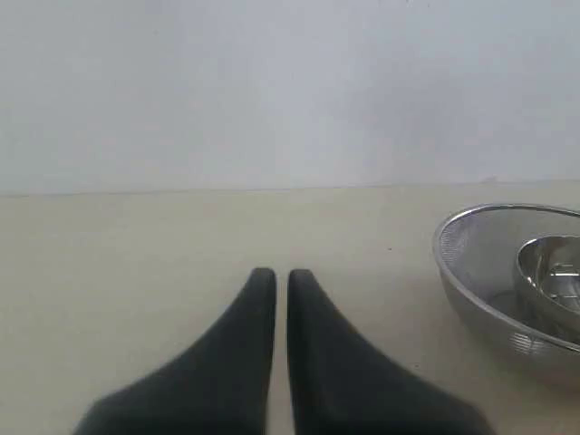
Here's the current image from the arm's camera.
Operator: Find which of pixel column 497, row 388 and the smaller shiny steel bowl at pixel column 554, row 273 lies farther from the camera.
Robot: The smaller shiny steel bowl at pixel column 554, row 273
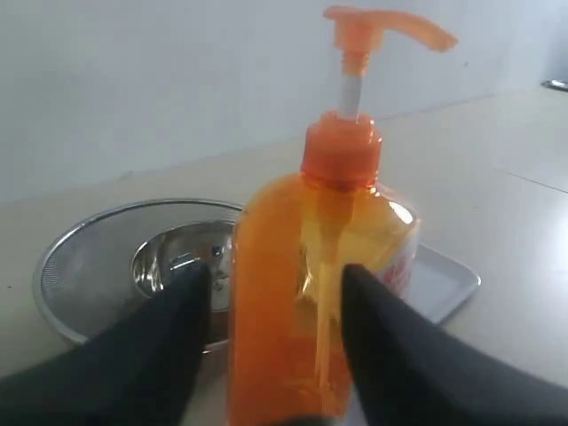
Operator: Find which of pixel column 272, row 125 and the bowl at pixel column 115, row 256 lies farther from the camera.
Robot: Pixel column 272, row 125
